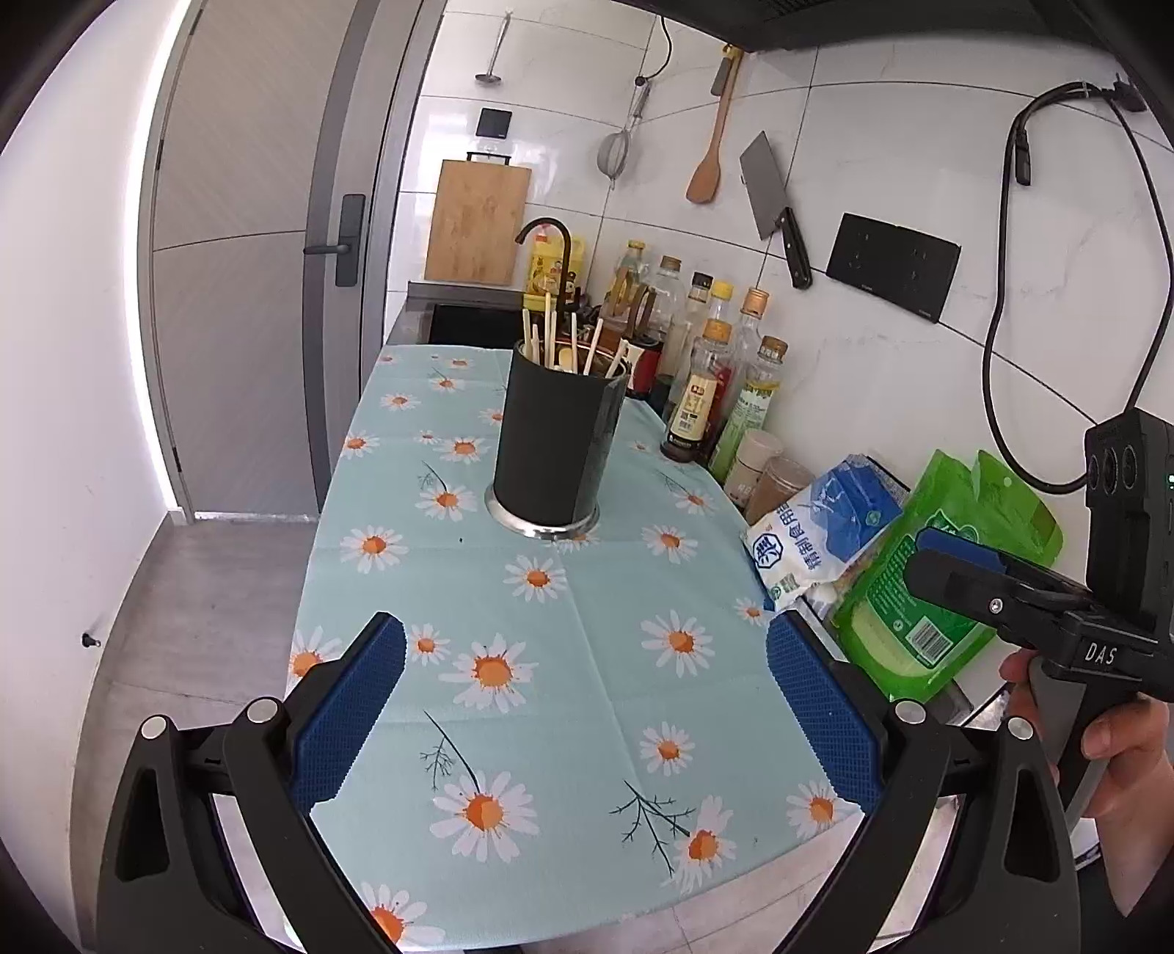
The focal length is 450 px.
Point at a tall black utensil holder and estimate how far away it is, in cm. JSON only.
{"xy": [560, 419], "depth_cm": 37.5}
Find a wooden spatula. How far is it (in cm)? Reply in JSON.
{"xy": [703, 187], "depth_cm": 68.2}
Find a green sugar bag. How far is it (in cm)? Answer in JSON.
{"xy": [910, 643], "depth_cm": 31.6}
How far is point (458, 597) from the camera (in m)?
0.35
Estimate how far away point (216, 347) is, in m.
1.04
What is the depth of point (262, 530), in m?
1.44
